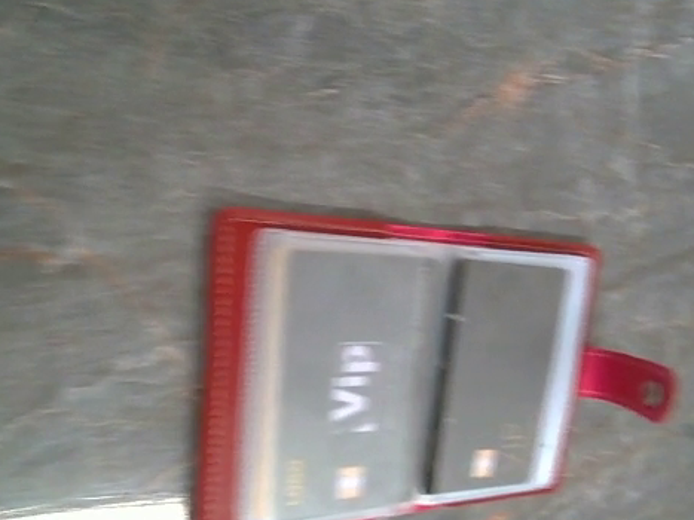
Find the true width of the card holder at (228, 379).
A) 4in
B) 8in
C) 2in
D) 17in
A) 4in
Tell me which of the smooth grey table at (23, 156) and the card holder at (228, 379) is more distant from the lens.
A) the smooth grey table
B) the card holder
B) the card holder
distance the credit cards at (349, 387) and the smooth grey table at (23, 156)
A) 9in
B) 2in
C) 4in
C) 4in
